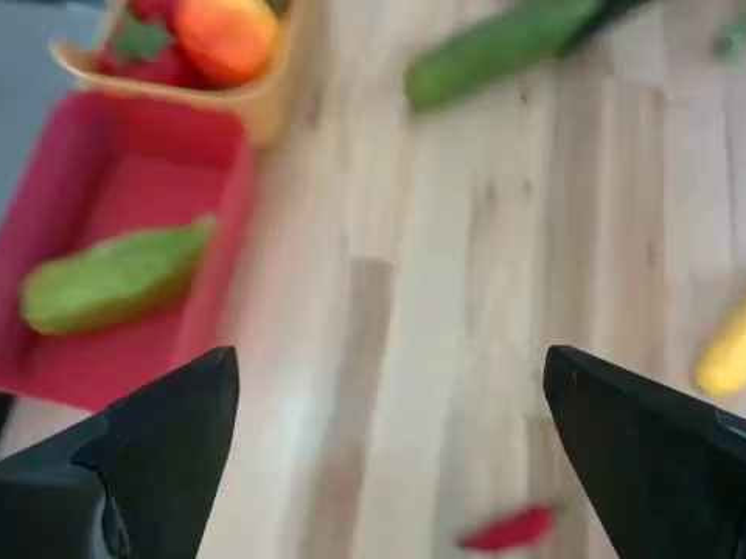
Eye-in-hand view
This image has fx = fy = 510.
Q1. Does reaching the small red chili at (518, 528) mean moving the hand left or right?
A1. right

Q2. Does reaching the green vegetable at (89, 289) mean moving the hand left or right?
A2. left

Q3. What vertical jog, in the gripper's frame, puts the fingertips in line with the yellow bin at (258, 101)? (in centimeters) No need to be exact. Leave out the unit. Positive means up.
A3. 6

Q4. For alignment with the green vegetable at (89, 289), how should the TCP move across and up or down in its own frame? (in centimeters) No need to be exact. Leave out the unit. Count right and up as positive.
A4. (-16, -5)

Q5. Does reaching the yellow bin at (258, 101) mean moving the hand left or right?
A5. left

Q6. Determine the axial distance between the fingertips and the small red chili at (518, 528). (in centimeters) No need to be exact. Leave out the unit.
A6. 12

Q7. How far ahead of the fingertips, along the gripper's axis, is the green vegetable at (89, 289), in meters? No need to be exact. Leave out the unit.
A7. 0.18

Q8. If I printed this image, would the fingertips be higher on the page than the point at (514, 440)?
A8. yes

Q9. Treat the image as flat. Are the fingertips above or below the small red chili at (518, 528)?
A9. above

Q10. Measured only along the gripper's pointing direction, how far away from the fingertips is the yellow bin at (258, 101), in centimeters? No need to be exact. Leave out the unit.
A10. 23

